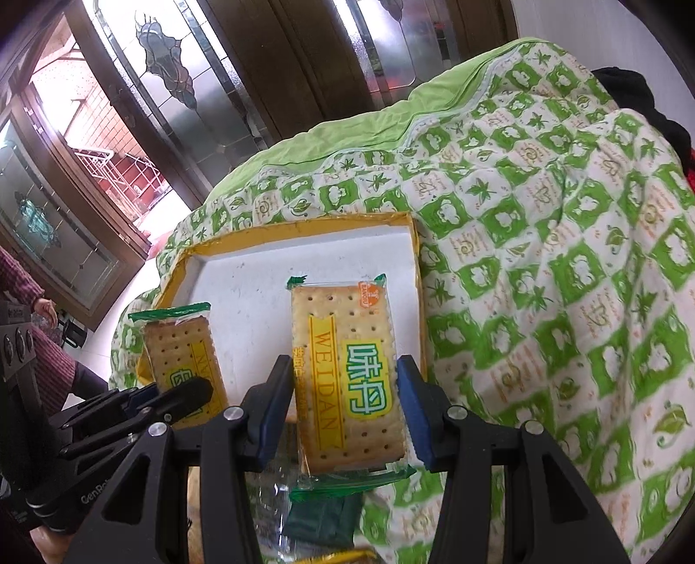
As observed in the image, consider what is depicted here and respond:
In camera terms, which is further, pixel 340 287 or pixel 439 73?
pixel 439 73

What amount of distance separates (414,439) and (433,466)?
17mm

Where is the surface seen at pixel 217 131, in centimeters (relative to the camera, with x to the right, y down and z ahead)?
(-54.2, -68.0, 88.8)

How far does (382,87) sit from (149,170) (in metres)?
3.813

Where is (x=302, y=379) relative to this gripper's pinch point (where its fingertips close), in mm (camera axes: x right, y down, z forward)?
(-19, 1, -22)

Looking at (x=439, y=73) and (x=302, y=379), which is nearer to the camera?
(x=302, y=379)

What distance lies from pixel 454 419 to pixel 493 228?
0.681 feet

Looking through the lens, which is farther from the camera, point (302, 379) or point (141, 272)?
point (141, 272)

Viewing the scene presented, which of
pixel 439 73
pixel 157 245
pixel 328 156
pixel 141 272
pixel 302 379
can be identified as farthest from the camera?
pixel 157 245

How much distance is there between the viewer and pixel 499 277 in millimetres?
193

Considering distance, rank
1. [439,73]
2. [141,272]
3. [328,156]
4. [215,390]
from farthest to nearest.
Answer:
[141,272] → [439,73] → [328,156] → [215,390]

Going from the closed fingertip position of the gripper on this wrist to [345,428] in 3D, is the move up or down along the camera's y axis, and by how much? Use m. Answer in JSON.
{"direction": "down", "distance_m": 0.021}

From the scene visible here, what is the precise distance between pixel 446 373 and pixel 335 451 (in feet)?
0.403

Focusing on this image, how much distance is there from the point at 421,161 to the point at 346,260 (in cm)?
18.5

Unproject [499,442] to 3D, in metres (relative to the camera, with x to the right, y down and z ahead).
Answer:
(0.047, 0.046, 0.062)

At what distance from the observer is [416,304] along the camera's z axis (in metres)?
0.226

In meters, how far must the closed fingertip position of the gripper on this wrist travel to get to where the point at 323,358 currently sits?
0.022

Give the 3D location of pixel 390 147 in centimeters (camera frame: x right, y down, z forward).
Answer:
(7.1, -22.6, 37.1)

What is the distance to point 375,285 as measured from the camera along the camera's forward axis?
129 millimetres

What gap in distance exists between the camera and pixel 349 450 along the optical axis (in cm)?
9.8

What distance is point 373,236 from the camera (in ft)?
0.892

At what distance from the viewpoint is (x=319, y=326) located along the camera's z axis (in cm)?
11.7

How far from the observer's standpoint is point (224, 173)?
3.524 ft

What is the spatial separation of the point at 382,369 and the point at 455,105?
1.314 ft

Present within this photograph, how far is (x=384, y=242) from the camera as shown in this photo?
266 mm

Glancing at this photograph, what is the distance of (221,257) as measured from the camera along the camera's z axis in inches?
12.80

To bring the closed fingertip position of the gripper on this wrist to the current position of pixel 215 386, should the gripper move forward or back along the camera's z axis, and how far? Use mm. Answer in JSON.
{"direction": "forward", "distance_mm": 24}
